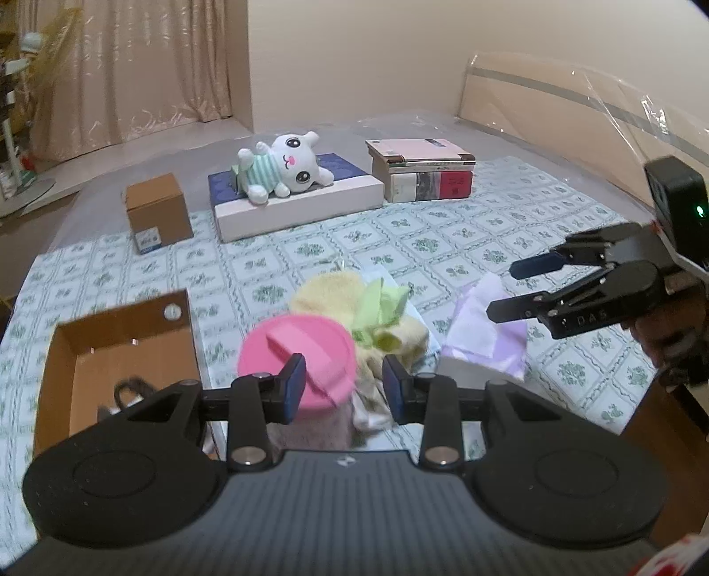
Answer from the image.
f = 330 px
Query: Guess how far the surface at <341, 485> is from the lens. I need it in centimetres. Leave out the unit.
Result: 5.1
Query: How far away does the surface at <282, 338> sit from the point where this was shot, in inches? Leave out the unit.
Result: 9.3
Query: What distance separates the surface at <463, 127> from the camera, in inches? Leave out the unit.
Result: 60.5
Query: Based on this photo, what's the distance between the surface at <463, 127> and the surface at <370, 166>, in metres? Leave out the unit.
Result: 0.938
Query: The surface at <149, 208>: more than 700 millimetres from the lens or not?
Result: no
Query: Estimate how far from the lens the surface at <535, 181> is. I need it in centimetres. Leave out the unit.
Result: 94.7
